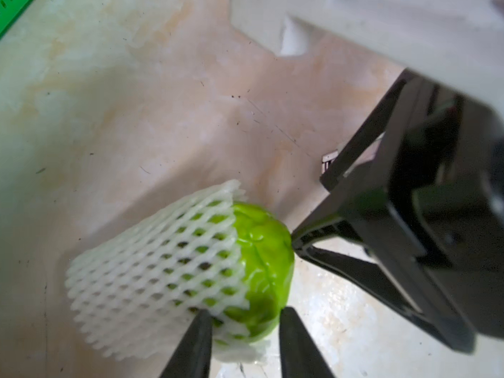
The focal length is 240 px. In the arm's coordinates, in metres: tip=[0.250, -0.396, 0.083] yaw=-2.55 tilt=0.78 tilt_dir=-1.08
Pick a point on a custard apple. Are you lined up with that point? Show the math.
Custard apple: pixel (262, 256)
Spot straight below the gripper: (242, 316)
Offset right in the picture ≈ 0.009 m
Offset up in the picture ≈ 0.024 m
Picture right, in the arm's axes = (cos(yaw), sin(yaw)) = (cos(-2.55), sin(-2.55)) = (-0.830, -0.558)
Picture up, in the arm's axes = (-sin(yaw), cos(yaw)) = (0.558, -0.830)
Move = offset right * picture right + offset up * picture up = 0.009 * (-0.830, -0.558) + 0.024 * (0.558, -0.830) = (0.006, -0.025) m
New position = tip + move = (0.250, -0.396) + (0.006, -0.025) = (0.256, -0.421) m
Length of the move = sqrt(0.006^2 + (-0.025)^2) = 0.026 m
Lined up (within 0.02 m)? 0.026 >= 0.02, so no
